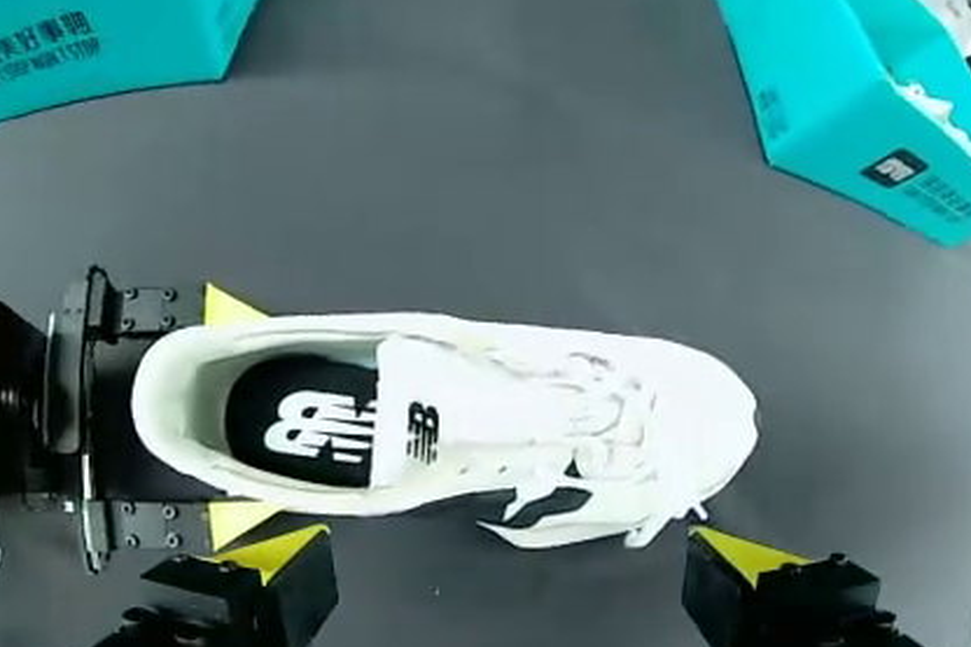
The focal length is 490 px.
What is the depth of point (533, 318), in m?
0.274
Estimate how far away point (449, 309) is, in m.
0.264
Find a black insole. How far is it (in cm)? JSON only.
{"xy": [302, 412], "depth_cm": 20.1}
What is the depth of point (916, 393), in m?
0.370
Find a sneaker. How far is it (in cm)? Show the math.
Location: (566, 435)
Edges: (435, 502), (454, 318)
Size in pixels = √((454 − 435)² + (502 − 318)²) = 185 px
Physical size ≈ 6.4 cm
Distance = focal length × physical size / size in pixels = 490 × 6.4 / 185 = 17.0 cm
